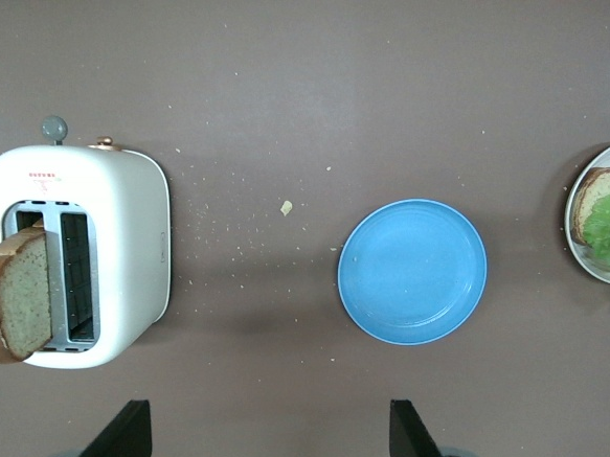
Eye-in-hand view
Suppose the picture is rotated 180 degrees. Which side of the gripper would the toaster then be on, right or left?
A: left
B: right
B
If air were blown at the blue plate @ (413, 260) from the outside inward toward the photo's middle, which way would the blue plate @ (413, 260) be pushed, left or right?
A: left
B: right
A
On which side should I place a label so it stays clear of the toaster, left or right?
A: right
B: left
A
